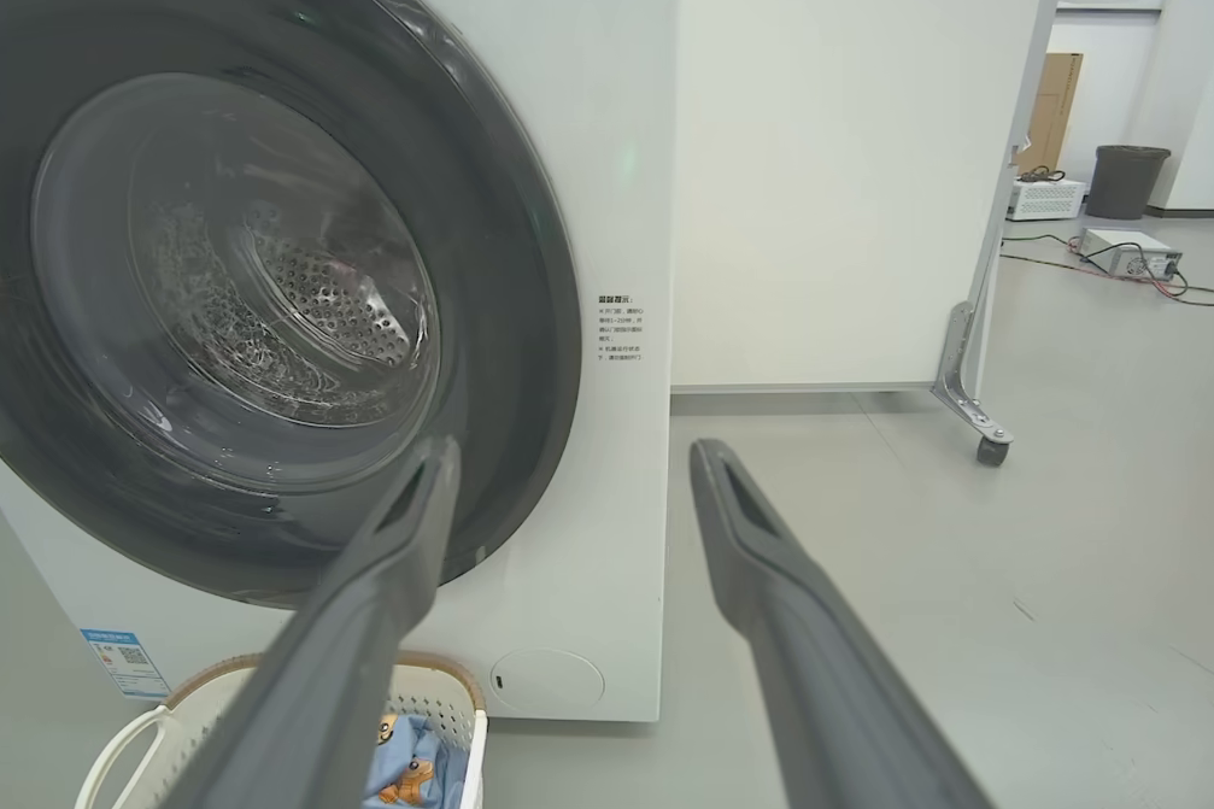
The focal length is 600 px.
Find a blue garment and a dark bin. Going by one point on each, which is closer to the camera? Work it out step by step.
Blue garment: pixel (415, 783), depth ≈ 47.4 cm
Dark bin: pixel (1127, 168), depth ≈ 236.1 cm
Comparison: 47.4 < 236.1
Answer: blue garment
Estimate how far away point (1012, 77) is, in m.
0.834
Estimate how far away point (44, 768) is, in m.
0.573
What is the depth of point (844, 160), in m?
0.890
